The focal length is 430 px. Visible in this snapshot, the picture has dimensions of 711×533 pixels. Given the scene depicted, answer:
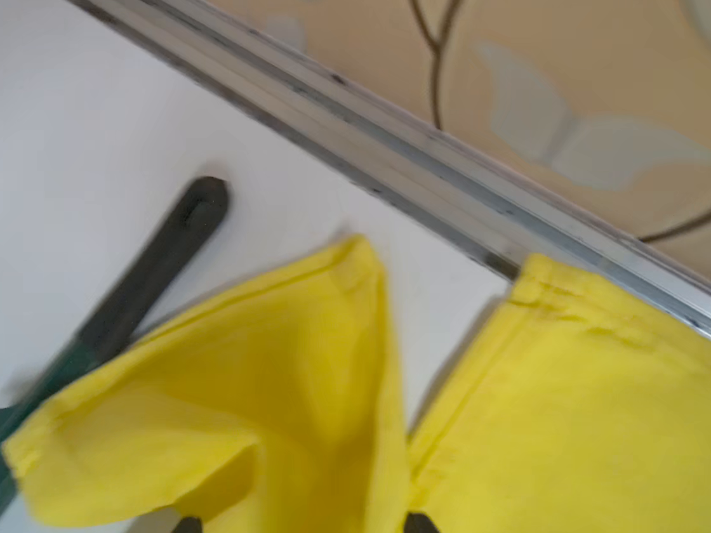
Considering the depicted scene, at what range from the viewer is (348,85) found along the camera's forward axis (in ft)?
0.99

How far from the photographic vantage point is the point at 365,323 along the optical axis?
20.4 cm

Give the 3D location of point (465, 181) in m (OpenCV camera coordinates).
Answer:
(0.065, -0.048, 0.276)

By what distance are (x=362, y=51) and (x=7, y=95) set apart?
0.773ft

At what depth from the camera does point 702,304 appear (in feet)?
0.80

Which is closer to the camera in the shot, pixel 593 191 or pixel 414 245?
pixel 414 245

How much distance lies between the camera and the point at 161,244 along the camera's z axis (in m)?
0.21

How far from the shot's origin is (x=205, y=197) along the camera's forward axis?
0.22 meters

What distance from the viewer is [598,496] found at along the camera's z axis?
0.585 feet

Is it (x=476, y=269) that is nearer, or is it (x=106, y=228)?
(x=476, y=269)

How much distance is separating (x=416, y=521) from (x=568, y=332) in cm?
13.2

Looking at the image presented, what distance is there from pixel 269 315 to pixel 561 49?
0.16 m

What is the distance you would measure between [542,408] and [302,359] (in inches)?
4.14

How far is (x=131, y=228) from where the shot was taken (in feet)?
0.76

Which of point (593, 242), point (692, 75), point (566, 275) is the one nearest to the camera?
point (692, 75)

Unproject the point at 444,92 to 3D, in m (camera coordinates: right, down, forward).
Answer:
(0.047, -0.090, 0.254)

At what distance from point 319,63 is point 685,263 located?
24.3 centimetres

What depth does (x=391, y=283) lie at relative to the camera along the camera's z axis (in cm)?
21.0

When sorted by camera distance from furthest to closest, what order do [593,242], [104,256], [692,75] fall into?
[593,242] → [104,256] → [692,75]

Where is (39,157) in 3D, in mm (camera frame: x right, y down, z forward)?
(-199, -65, 250)

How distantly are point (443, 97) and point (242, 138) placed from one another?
4.55 inches

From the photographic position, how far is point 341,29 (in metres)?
0.26

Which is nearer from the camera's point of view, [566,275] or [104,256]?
[566,275]
